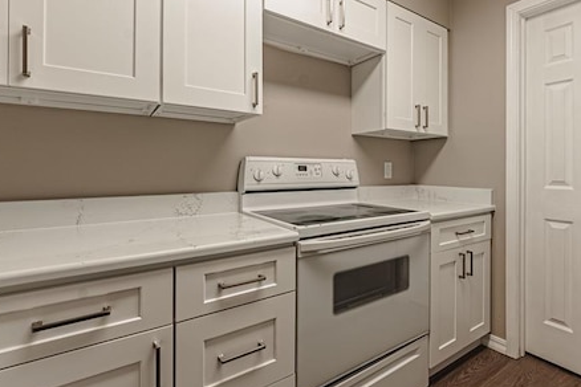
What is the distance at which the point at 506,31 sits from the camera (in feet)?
6.64

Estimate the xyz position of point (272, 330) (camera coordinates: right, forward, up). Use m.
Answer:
(-0.05, 1.31, -0.49)

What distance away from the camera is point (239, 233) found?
4.38ft

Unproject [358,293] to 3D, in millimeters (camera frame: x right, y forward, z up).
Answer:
(318, 1566, -449)

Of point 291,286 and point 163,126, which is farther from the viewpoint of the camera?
point 163,126

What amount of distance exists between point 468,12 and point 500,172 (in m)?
1.18

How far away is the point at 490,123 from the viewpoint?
84.4 inches

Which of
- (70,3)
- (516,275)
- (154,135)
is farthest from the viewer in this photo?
(516,275)

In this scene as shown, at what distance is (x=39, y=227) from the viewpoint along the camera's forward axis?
4.82 ft

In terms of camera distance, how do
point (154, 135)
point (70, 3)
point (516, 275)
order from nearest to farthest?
point (70, 3) → point (154, 135) → point (516, 275)

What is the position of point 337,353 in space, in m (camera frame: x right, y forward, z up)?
(0.21, 1.47, -0.66)

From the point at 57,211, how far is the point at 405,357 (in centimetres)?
166

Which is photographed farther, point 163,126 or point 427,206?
point 427,206

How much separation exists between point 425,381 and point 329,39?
192 cm

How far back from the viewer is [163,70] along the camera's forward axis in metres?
1.40

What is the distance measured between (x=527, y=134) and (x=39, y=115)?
249 centimetres

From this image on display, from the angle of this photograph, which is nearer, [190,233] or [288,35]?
[190,233]

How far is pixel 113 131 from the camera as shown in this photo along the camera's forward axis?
159 centimetres

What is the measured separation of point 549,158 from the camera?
1903mm

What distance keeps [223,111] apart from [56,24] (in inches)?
24.3

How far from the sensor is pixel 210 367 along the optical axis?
3.98 feet

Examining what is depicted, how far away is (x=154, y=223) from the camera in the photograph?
164 centimetres

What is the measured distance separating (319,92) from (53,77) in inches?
52.9
